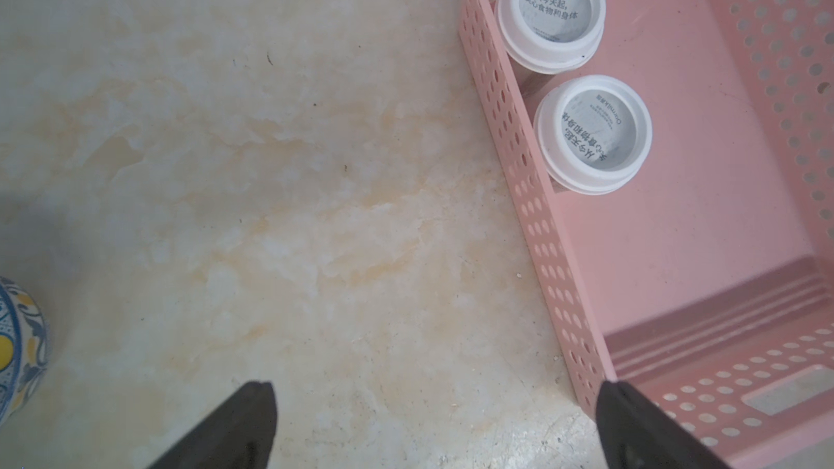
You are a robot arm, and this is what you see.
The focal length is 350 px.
Do we move right or left to line up with the pink basket at [712, 210]?
1: left 2: right

2

Along the direction of approach, how far does the pink basket at [712, 210] lie ahead of the tips?
1: 11 cm 2: 19 cm 3: 7 cm 4: 31 cm

2

